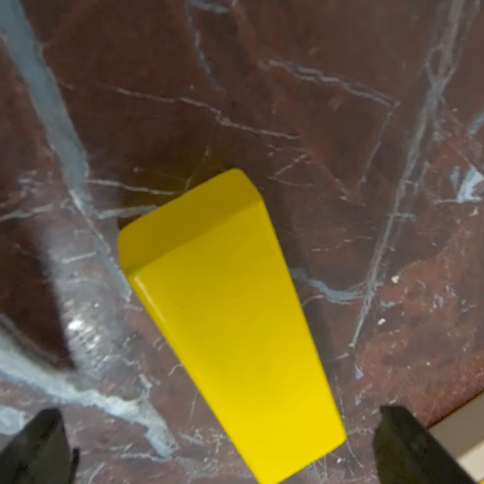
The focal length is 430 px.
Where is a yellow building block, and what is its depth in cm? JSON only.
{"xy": [206, 270], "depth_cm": 8.5}
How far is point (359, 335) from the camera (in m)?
0.14
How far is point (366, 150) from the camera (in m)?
0.10
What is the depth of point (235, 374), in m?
0.10
